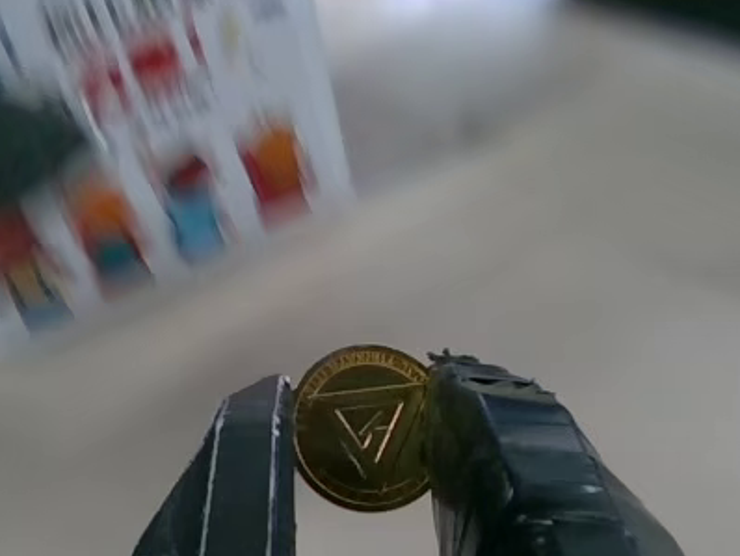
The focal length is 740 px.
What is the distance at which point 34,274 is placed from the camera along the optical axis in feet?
0.82

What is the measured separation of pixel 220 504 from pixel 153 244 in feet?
0.68

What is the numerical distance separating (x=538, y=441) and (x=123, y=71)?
19.7cm

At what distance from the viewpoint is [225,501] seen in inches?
2.64

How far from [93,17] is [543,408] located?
0.19 m

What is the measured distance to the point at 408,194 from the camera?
289mm

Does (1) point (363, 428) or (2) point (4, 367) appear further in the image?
(2) point (4, 367)

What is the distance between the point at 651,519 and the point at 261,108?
0.21m

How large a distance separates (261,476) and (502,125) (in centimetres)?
26.0

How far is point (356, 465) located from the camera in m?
0.10

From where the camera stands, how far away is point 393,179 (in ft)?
0.97

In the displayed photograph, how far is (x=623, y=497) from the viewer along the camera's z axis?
0.226 feet

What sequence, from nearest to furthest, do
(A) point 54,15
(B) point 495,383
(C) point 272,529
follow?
1. (C) point 272,529
2. (B) point 495,383
3. (A) point 54,15

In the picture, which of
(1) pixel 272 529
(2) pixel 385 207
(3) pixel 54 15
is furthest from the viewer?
(2) pixel 385 207

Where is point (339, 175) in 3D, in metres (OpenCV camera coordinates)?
(-0.012, -0.037, 0.275)

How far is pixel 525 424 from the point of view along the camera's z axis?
0.250 feet

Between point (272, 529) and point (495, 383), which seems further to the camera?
point (495, 383)

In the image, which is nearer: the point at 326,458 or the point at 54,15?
the point at 326,458

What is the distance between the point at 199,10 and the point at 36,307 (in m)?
0.12

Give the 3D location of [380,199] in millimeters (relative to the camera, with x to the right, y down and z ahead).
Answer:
(3, -29, 289)

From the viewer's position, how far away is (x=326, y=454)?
0.10 m

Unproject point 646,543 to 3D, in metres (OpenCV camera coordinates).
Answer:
(0.023, 0.023, 0.063)

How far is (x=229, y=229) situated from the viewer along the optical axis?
0.27 meters
